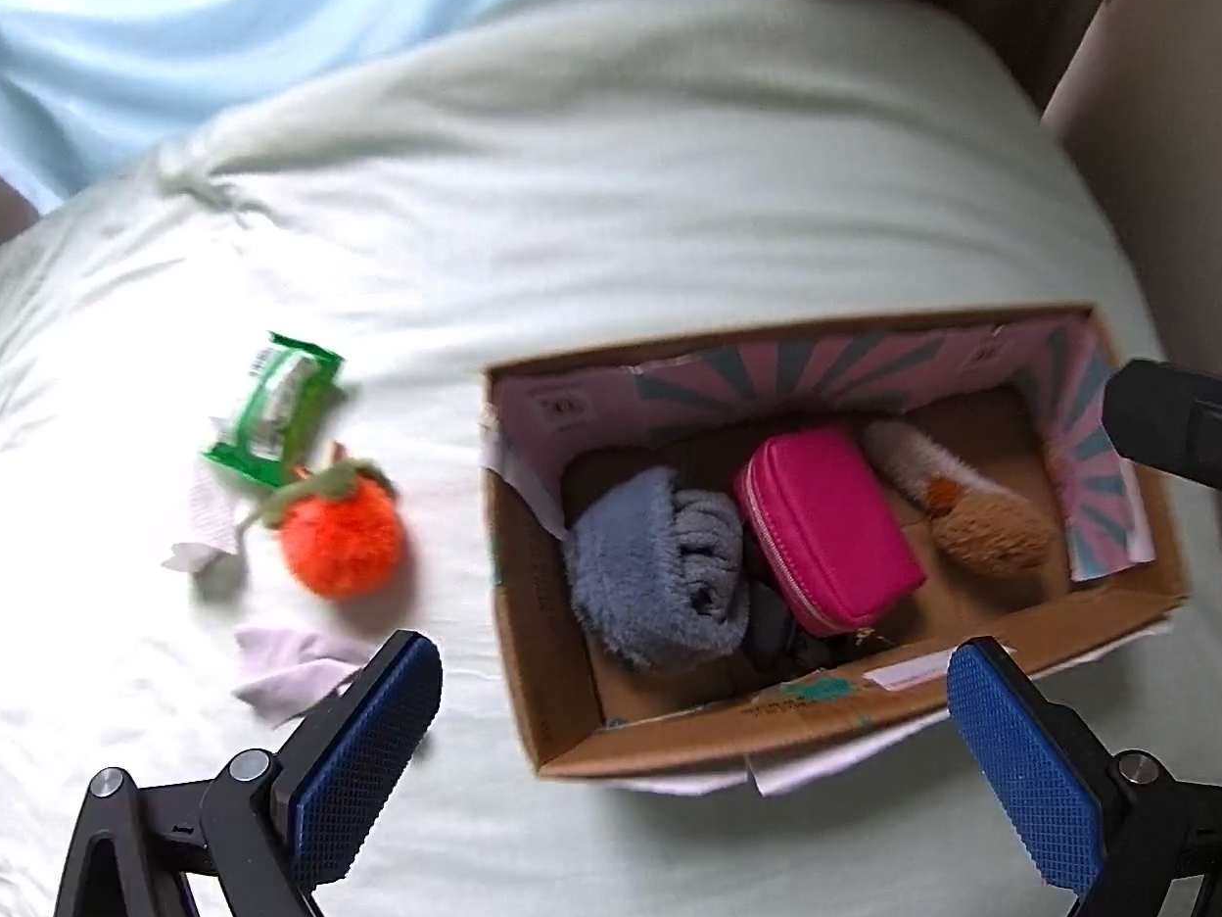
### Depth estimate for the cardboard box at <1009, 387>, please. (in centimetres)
Around 33.6 centimetres.

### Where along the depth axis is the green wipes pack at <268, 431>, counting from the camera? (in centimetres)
Around 28.9 centimetres.

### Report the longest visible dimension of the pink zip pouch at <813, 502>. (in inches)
Around 3.8 inches.

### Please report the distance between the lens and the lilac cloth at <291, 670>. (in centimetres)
Around 27.4 centimetres.

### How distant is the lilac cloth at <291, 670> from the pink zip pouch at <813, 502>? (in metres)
Around 0.302 metres.

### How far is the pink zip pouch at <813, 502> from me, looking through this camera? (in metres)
Around 0.273 metres.

